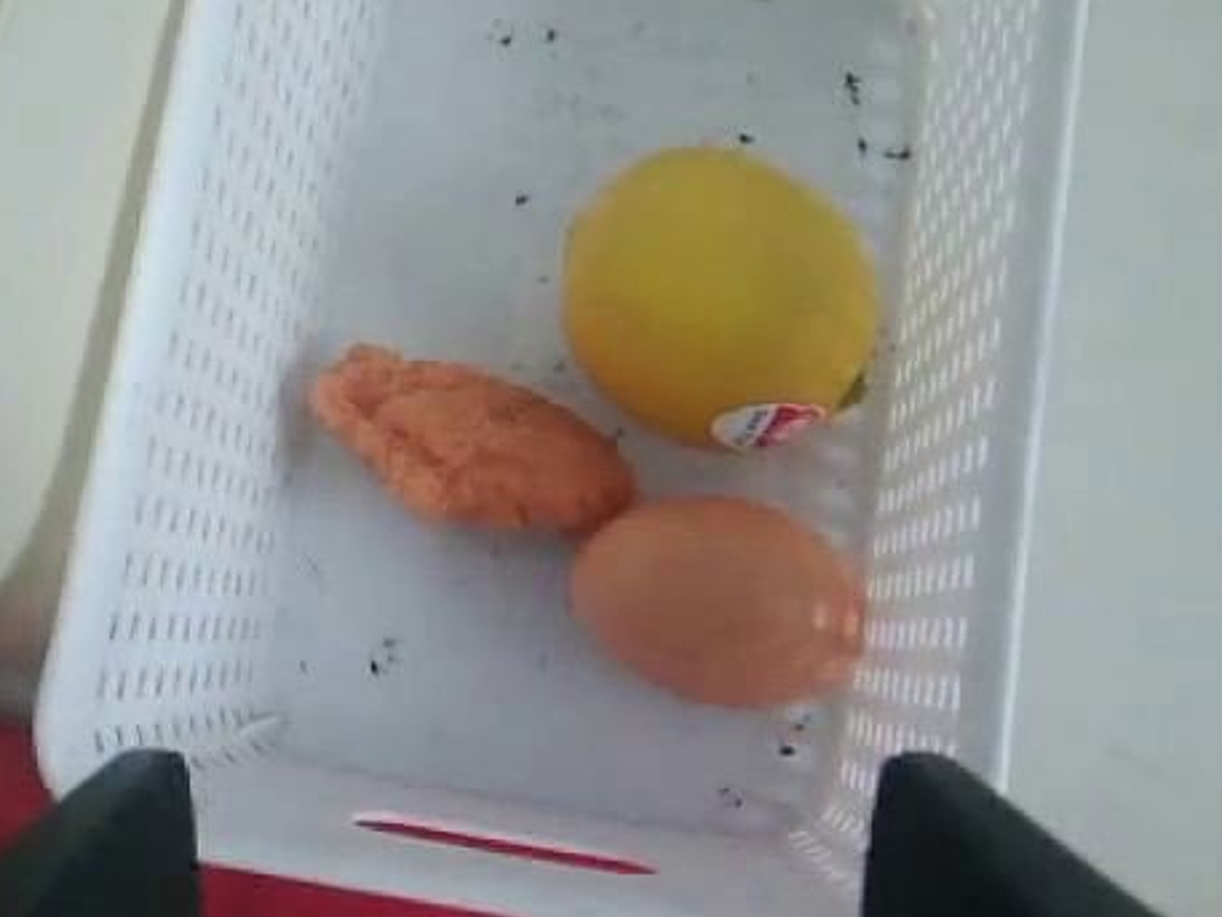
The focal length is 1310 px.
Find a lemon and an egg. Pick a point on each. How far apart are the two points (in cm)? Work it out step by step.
Lemon: at (720, 292), depth ≈ 24.6 cm
Egg: at (717, 597), depth ≈ 25.3 cm
Difference across the image ≈ 5.8 cm
Depth difference = 25.3 - 24.6 = 0.7 cm
Total distance = √(difference across the image² + depth difference²) = √(5.8² + 0.7²) = 5.8 cm
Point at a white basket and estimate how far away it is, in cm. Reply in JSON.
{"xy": [961, 426], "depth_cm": 22.8}
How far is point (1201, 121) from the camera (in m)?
0.299
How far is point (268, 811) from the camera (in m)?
0.226
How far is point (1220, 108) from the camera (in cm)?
29.9
